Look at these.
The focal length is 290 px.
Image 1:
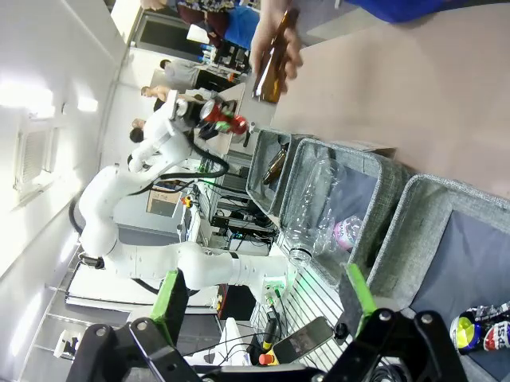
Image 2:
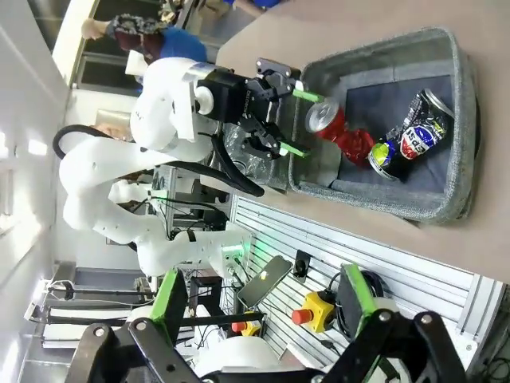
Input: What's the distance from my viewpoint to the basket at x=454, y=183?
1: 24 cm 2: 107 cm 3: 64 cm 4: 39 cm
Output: 1: 24 cm
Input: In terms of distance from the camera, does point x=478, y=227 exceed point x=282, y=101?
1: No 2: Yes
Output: 1: No
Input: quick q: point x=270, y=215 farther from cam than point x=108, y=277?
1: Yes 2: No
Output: 2: No
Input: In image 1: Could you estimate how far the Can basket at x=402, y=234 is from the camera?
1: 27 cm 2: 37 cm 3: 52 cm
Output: 2: 37 cm
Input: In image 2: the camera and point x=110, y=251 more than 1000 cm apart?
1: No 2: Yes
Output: 1: No
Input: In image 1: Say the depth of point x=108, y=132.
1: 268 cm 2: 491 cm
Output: 2: 491 cm
